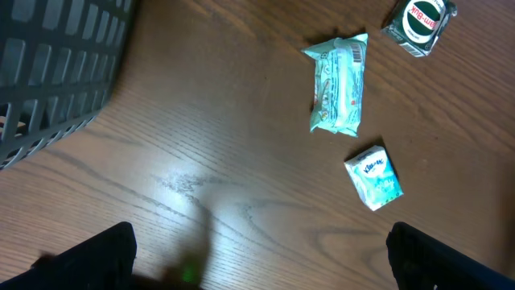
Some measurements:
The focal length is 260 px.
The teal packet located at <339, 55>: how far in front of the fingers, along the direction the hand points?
0.244 metres
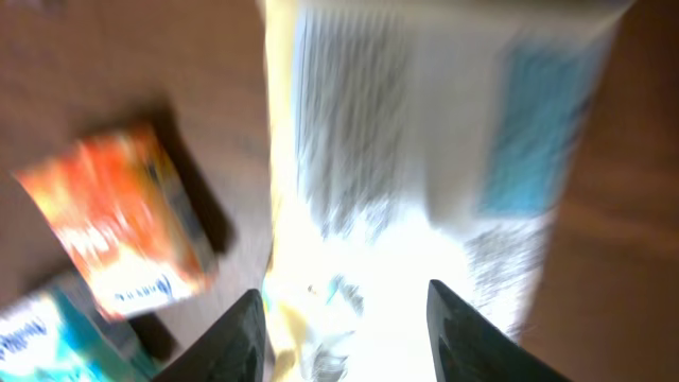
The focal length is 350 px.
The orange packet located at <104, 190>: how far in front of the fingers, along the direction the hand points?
0.048 metres
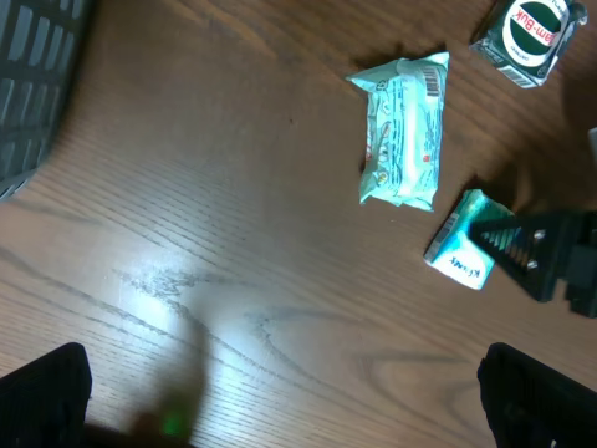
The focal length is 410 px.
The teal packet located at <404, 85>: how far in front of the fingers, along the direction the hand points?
0.244 metres
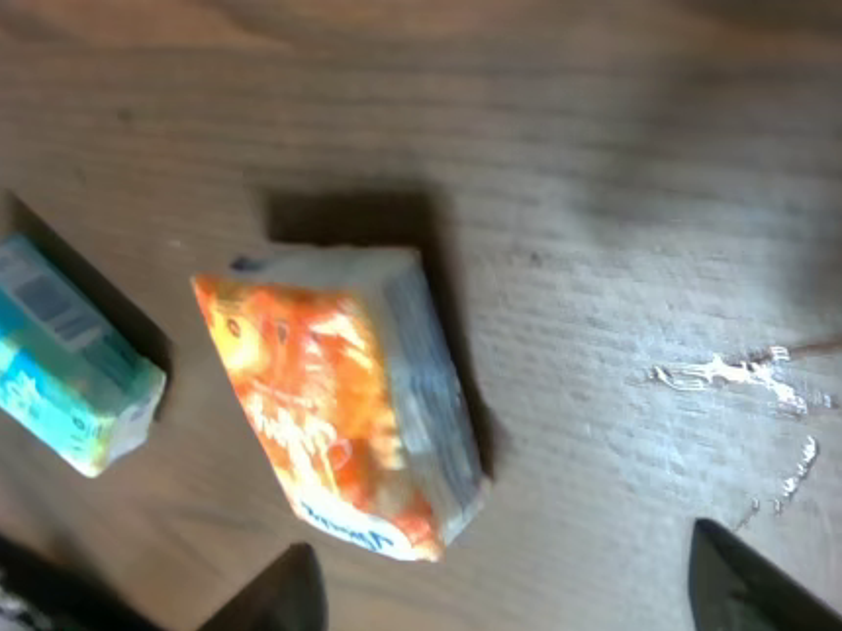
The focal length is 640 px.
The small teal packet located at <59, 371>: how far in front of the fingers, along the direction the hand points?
0.109 metres
